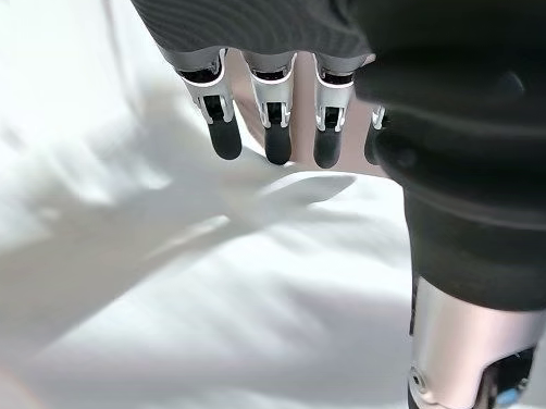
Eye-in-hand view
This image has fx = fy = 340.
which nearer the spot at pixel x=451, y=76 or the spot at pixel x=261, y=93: spot at pixel x=451, y=76
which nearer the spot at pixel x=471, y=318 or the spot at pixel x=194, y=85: spot at pixel x=471, y=318
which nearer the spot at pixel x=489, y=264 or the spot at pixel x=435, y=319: spot at pixel x=489, y=264
